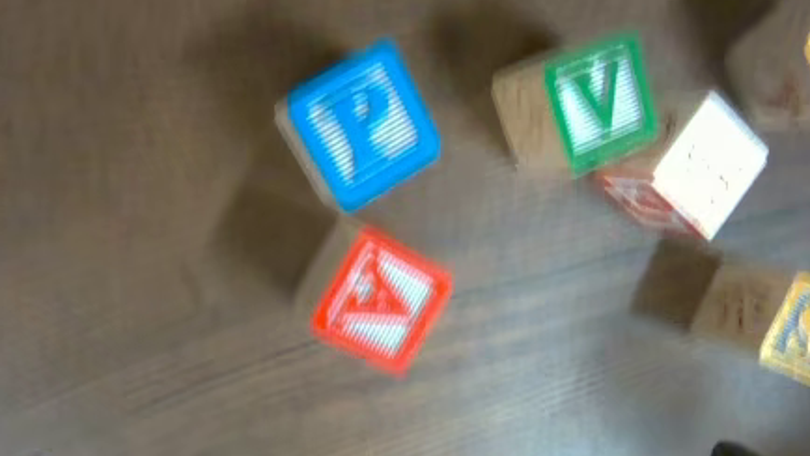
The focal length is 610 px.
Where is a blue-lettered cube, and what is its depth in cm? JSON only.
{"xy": [355, 120], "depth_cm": 15.1}
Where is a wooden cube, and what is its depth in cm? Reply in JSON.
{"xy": [372, 298], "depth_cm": 16.1}
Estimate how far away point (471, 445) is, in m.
0.212
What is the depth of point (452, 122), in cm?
18.8
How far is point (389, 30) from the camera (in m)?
0.178
